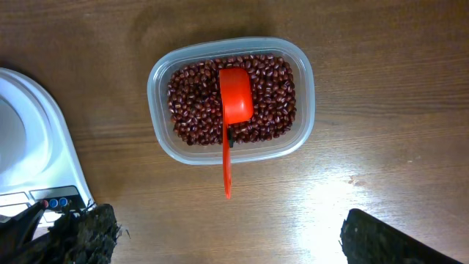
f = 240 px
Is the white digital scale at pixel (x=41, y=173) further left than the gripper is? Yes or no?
Yes
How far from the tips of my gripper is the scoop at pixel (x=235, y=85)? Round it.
About 16 cm
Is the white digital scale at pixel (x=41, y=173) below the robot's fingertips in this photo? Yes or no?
No
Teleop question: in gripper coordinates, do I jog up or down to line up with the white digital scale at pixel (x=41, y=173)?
Down
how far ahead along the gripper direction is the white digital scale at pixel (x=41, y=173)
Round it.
About 19 cm
